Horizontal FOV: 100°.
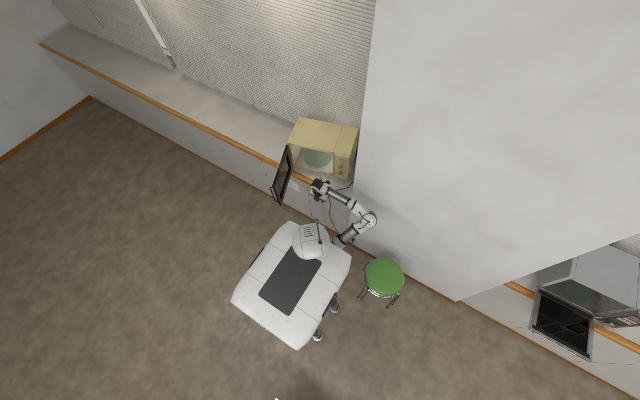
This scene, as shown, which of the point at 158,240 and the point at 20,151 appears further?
the point at 20,151

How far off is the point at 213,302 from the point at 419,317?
1.957 metres

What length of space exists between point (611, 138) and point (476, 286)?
1.496 m

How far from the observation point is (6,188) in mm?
3377

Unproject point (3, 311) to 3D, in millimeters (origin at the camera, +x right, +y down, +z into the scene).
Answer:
(-3130, 1103, 2650)

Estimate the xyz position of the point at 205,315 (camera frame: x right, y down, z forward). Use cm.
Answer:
(-109.0, 110.0, 255.2)

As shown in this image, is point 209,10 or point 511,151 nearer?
point 511,151

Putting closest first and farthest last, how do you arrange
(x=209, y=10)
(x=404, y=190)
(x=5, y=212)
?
(x=404, y=190) < (x=209, y=10) < (x=5, y=212)

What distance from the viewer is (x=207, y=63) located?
2499mm

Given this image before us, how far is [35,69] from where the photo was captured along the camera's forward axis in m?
3.471

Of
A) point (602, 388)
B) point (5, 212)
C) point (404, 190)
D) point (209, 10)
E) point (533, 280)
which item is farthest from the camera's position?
point (5, 212)

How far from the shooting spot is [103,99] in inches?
151.43

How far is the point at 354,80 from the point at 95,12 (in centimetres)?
316.8

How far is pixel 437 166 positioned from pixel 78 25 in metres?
4.696

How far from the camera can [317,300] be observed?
1.246 metres

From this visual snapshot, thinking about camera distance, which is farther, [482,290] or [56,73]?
[56,73]

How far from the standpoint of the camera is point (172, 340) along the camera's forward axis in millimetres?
2460

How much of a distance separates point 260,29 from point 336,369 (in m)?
2.717

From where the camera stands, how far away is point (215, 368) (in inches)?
92.08

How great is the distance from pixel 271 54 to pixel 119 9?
188.5cm

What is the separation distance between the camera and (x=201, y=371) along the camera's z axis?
2333mm

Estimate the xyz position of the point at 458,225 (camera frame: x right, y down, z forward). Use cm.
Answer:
(79.9, 14.7, 154.6)

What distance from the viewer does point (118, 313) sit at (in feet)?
8.512
